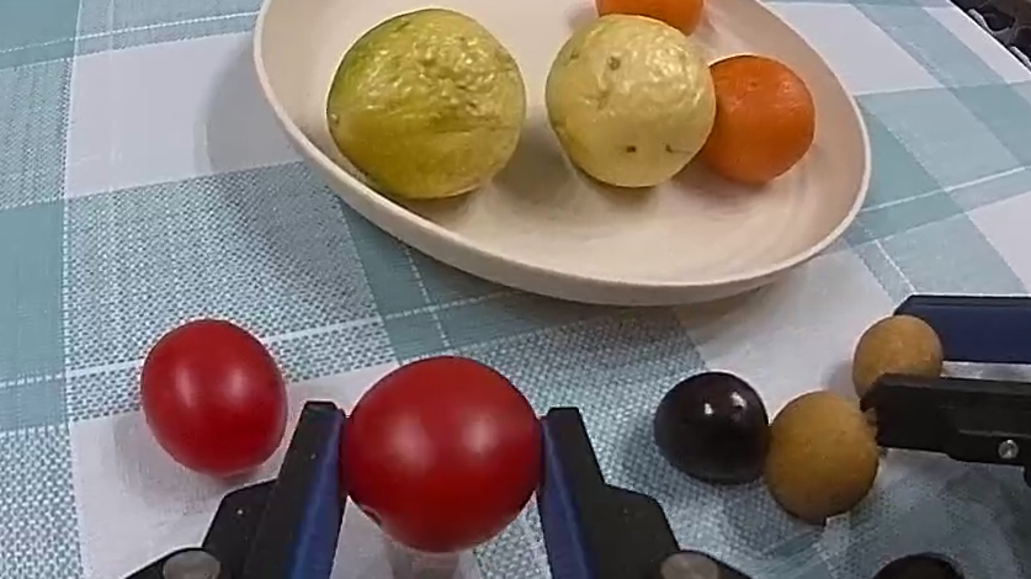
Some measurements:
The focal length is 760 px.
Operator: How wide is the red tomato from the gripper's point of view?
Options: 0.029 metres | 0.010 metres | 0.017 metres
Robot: 0.029 metres
